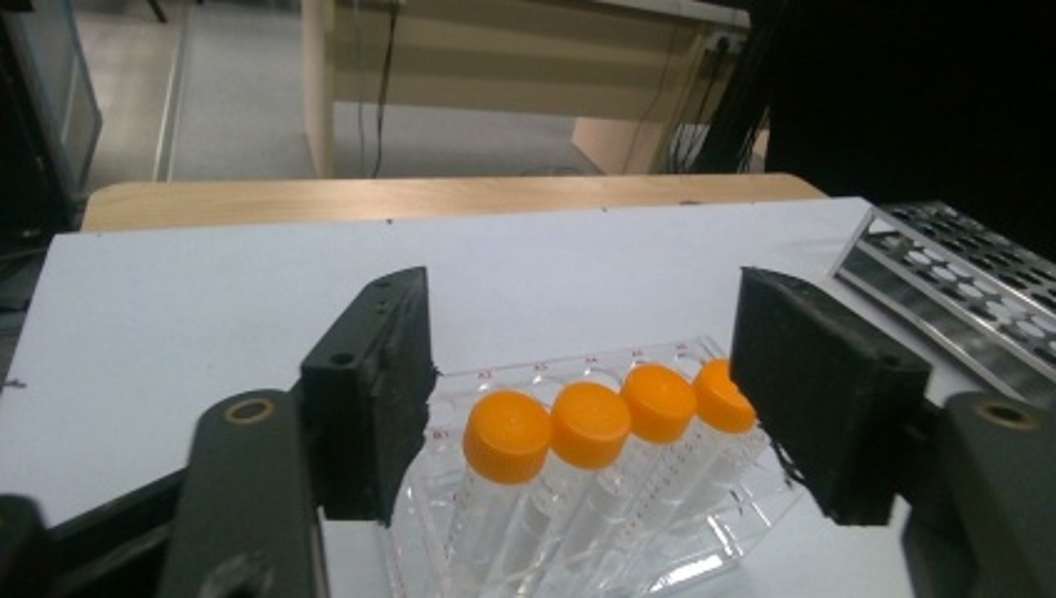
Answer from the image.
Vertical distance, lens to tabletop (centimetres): 22.6
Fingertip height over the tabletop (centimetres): 15.9
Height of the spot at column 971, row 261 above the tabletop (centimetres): 7.3
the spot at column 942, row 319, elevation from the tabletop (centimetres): 2.6
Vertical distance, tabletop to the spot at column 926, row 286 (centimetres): 4.1
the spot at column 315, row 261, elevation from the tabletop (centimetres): 0.0
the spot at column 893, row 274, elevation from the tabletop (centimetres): 3.1
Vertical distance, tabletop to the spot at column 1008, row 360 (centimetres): 2.9
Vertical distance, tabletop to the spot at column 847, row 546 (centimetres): 0.0
